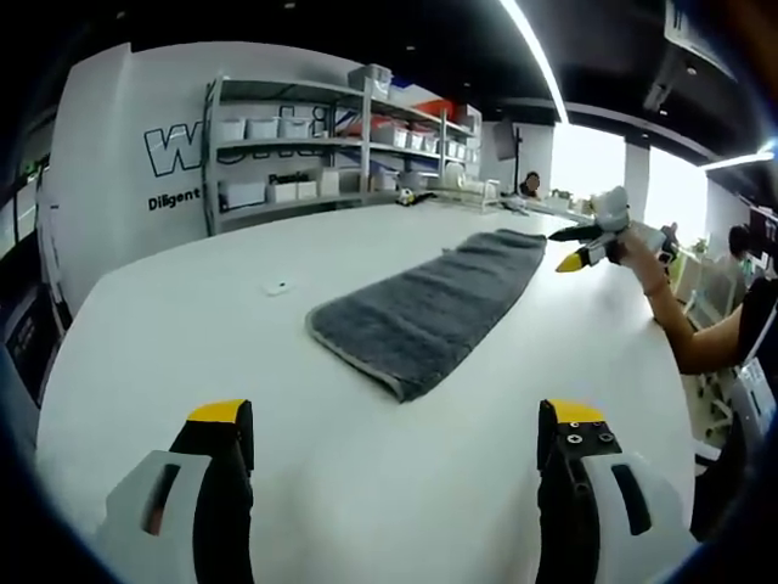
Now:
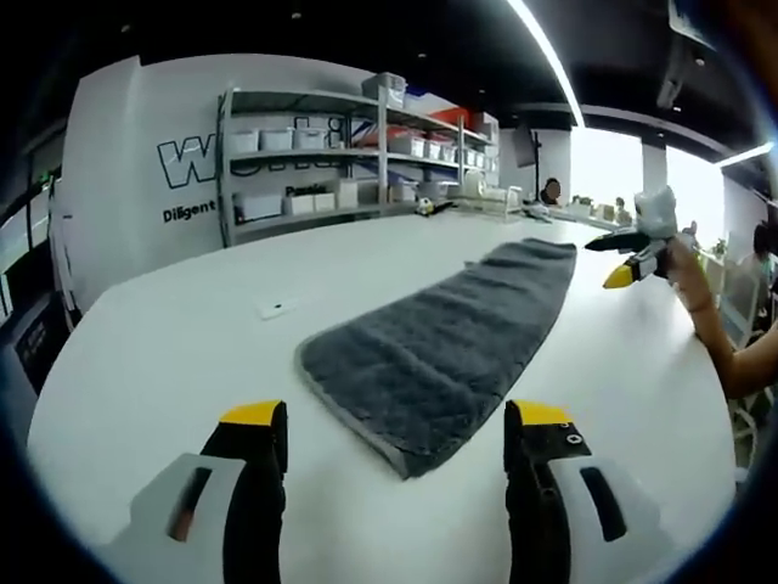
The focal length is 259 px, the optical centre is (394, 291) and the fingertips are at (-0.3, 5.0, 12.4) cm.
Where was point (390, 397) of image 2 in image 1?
[385, 346]
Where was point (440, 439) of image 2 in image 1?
[426, 373]
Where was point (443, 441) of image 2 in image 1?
[427, 374]
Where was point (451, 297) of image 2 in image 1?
[430, 277]
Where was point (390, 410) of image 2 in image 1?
[387, 355]
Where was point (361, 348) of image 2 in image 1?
[360, 314]
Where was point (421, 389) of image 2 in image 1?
[408, 341]
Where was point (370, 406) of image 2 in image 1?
[371, 353]
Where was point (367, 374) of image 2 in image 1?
[366, 331]
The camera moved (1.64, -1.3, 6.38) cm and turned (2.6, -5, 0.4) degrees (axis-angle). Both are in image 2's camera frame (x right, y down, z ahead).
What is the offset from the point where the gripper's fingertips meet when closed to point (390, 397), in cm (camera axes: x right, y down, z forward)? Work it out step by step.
Same point in image 1: (385, 346)
Lens distortion: too large to triangulate
Estimated depth ≈ 17.6 cm
Right of the camera ≈ -0.3 cm
Down from the camera ≈ 7.7 cm
Offset = (right, down, depth) - fingertips = (-0.3, 7.7, 17.6) - (-0.3, 5.0, 12.4) = (0.0, 2.7, 5.2) cm
Is that point where the fingertips would close? no
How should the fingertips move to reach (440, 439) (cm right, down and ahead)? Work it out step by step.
Same point in image 1: (426, 373)
Lens distortion: too large to triangulate
Estimated depth ≈ 13.6 cm
Right of the camera ≈ 2.8 cm
Down from the camera ≈ 8.9 cm
Offset = (right, down, depth) - fingertips = (2.8, 8.9, 13.6) - (-0.3, 5.0, 12.4) = (3.1, 3.9, 1.2) cm
Is that point where the fingertips would close? no
